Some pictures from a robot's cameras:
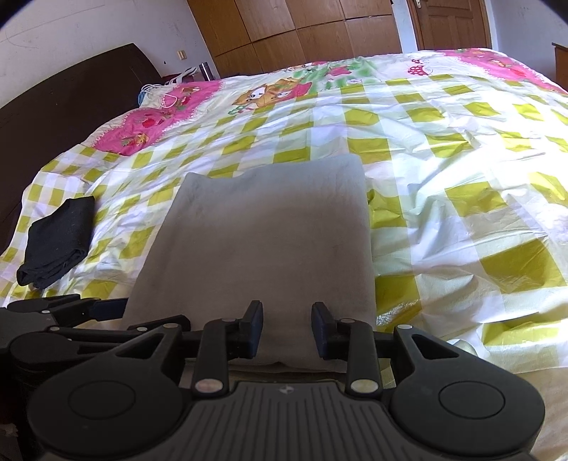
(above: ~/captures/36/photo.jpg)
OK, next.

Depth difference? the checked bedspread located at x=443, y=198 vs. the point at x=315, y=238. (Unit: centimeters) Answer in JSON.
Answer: {"value_cm": 4.0}
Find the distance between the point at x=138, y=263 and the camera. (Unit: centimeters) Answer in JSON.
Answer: {"value_cm": 30.1}
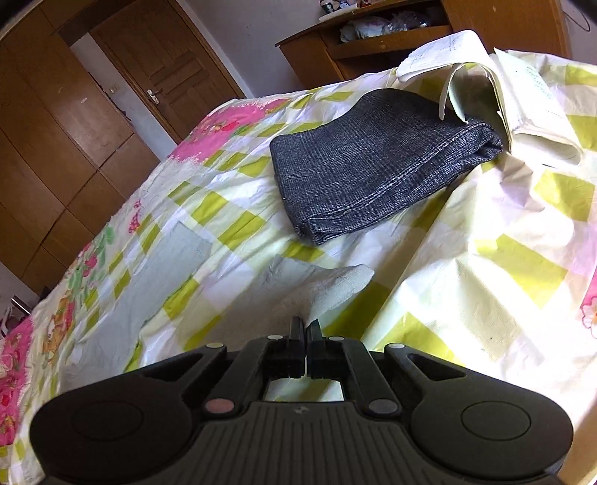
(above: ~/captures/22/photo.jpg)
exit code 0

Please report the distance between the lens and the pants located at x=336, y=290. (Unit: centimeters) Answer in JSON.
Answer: {"value_cm": 15.3}
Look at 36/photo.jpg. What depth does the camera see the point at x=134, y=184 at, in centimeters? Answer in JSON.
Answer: {"value_cm": 52.1}
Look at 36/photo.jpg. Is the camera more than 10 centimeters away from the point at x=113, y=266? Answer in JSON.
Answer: {"value": true}
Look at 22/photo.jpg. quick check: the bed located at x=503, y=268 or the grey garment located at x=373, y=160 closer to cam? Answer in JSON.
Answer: {"value": "bed"}
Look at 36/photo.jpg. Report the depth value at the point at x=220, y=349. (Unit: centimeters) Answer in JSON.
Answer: {"value_cm": 7.4}
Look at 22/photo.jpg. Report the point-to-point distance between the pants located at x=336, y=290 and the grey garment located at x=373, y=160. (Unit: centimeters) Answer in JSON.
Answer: {"value_cm": 16.5}
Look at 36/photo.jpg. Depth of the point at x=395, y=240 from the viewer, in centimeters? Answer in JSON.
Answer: {"value_cm": 21.3}
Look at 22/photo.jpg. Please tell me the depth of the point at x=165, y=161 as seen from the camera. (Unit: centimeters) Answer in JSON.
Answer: {"value_cm": 103.0}
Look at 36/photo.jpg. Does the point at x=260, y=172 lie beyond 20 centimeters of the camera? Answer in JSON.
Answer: {"value": true}
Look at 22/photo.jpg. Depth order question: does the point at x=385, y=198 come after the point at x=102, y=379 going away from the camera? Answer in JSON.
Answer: {"value": false}
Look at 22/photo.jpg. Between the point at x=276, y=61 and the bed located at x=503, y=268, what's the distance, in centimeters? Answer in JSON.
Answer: {"value_cm": 255.6}
